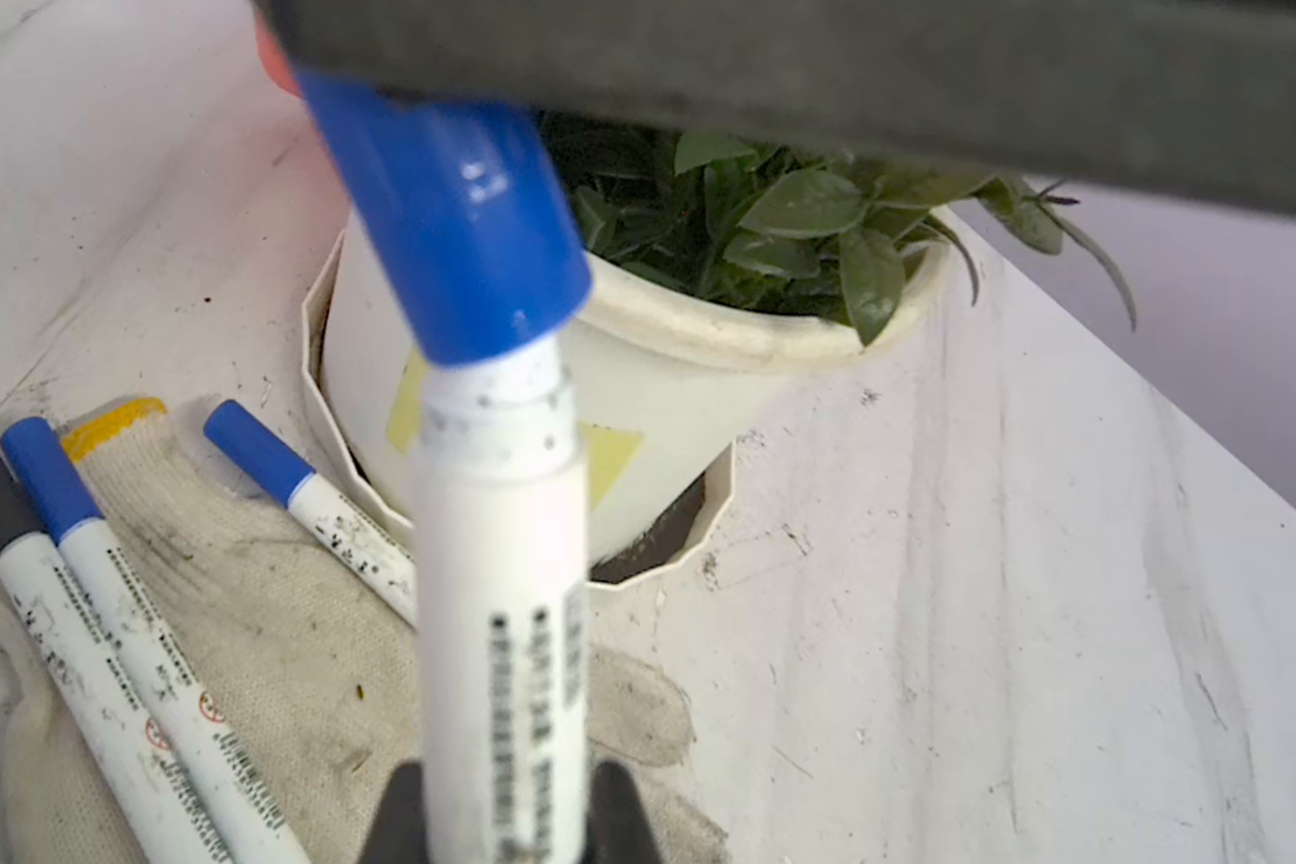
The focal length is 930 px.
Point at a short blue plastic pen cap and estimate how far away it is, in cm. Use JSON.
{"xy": [462, 226], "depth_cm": 6.0}
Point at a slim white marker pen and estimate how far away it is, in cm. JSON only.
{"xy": [501, 569], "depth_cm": 6.6}
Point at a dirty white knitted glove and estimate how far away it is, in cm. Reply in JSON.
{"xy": [322, 696], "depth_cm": 24.7}
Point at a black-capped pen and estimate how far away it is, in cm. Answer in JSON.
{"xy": [92, 696], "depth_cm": 21.7}
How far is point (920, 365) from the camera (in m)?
0.448
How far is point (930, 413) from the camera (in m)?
0.426
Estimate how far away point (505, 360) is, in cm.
6.5
